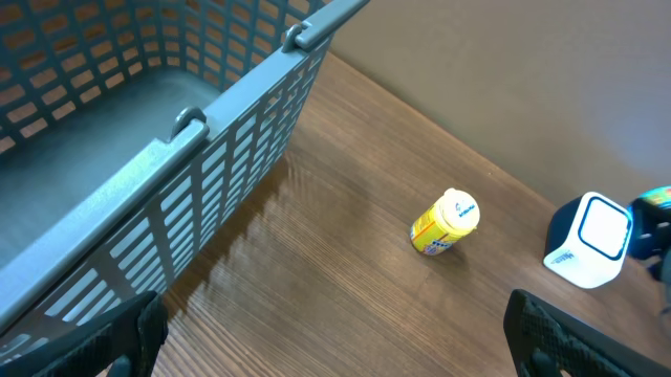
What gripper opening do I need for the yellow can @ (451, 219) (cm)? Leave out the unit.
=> 5.0
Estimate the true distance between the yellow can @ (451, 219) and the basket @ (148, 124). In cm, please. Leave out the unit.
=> 40.8
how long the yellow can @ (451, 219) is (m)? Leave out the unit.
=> 0.107
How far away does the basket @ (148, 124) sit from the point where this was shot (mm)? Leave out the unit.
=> 444
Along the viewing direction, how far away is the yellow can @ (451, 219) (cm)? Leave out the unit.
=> 41.3
